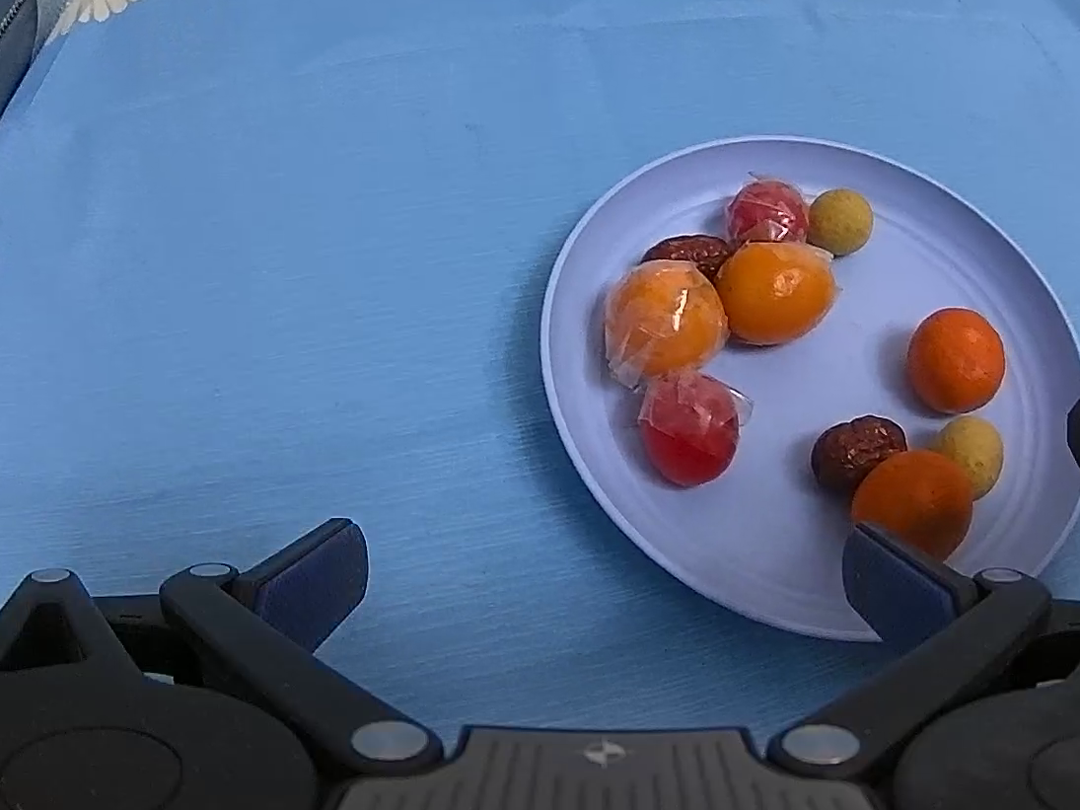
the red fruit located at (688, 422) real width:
0.030 m
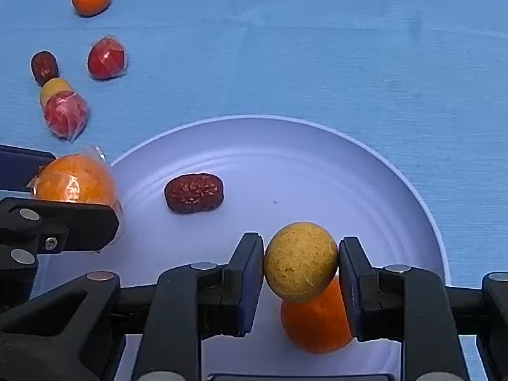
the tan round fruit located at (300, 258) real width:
0.023 m
